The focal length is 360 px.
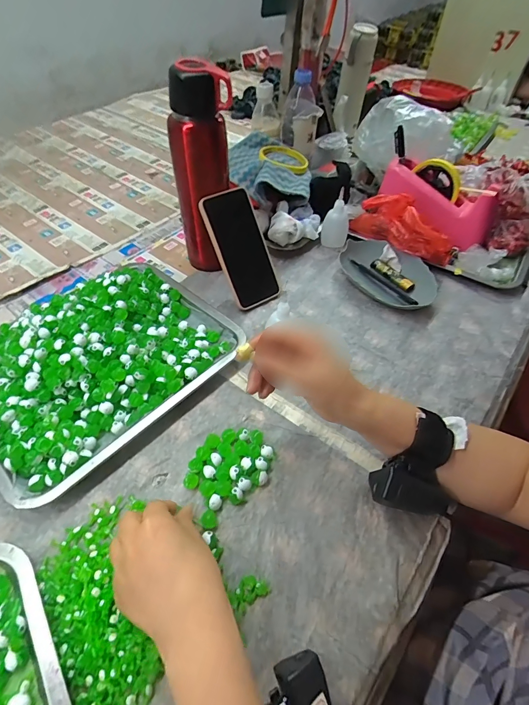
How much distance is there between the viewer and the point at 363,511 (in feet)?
1.17

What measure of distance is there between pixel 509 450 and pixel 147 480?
1.196ft

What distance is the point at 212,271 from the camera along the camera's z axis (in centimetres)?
58.9

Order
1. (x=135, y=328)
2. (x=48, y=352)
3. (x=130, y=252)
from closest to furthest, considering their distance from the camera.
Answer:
(x=48, y=352)
(x=135, y=328)
(x=130, y=252)

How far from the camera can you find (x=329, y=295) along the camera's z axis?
1.832 feet

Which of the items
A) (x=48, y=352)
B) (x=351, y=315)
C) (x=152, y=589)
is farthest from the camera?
(x=351, y=315)

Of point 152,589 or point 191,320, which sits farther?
point 191,320

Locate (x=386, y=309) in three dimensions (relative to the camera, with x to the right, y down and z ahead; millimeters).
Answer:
(182, -65, 539)

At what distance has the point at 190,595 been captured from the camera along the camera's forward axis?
25.0cm

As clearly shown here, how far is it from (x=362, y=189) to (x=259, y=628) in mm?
630

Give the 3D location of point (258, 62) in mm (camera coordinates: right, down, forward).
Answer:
(-24, -1066, 1327)

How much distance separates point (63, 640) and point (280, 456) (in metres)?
0.24

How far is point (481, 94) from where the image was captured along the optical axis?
3.410ft

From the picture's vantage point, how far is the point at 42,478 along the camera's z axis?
361 millimetres

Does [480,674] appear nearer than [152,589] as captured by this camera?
No

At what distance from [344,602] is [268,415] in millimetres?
193

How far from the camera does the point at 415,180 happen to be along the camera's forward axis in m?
0.61

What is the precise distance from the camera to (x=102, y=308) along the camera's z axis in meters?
0.47

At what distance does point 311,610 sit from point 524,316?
0.48m

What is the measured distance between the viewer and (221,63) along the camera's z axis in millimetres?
2250

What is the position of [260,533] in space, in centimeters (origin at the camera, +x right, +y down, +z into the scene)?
(-0.3, 17.3, 34.7)

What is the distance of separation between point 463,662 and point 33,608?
382 millimetres

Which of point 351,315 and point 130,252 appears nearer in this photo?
point 351,315
